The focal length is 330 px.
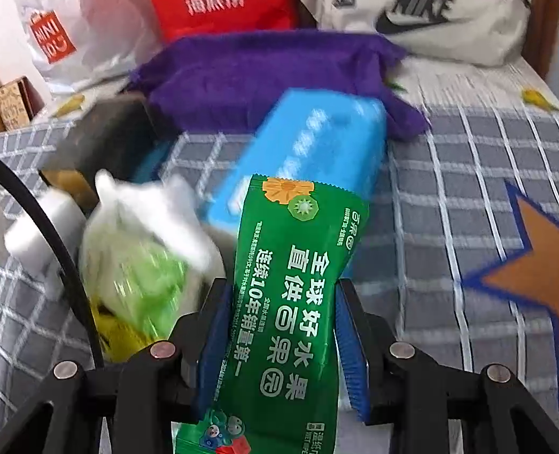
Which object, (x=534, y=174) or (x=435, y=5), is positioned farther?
(x=435, y=5)

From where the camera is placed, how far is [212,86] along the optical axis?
1.317 feet

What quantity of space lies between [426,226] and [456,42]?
322 millimetres

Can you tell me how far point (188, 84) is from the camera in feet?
1.356

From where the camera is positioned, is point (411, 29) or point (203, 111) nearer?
point (203, 111)

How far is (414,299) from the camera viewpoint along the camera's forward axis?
19.6cm

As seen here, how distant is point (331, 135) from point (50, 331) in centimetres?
27.8

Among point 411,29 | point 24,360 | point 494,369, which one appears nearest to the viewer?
point 494,369

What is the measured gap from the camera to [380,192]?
0.845ft

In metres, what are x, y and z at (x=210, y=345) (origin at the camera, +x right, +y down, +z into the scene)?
(-0.019, 0.033, 0.086)

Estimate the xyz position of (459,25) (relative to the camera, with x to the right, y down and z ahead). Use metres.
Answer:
(0.254, -0.277, 0.346)

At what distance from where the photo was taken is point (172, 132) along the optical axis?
0.345 meters

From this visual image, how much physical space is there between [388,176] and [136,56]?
470 millimetres

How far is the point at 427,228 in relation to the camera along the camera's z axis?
23.2cm

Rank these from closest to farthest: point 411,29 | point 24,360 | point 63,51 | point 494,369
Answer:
point 494,369 → point 24,360 → point 411,29 → point 63,51

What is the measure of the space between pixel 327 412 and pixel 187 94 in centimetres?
40.2

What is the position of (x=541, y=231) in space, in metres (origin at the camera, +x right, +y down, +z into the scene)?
(0.218, 0.008, 0.211)

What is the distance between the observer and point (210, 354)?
0.085 metres

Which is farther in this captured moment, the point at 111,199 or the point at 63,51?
the point at 63,51

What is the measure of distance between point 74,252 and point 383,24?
46.8 centimetres

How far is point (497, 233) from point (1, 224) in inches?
21.14

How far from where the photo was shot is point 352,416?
6.49 inches

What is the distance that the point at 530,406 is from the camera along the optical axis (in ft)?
0.168
